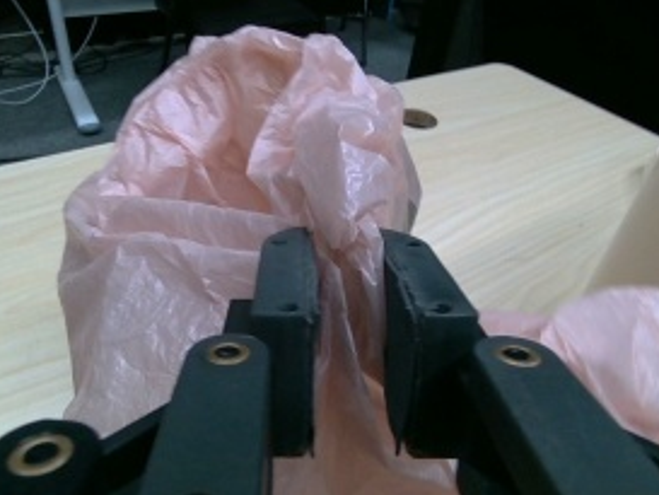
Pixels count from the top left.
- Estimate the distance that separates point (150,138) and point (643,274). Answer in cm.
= 19.1
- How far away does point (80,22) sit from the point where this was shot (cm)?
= 191.8
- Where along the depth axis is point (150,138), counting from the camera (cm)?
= 16.3
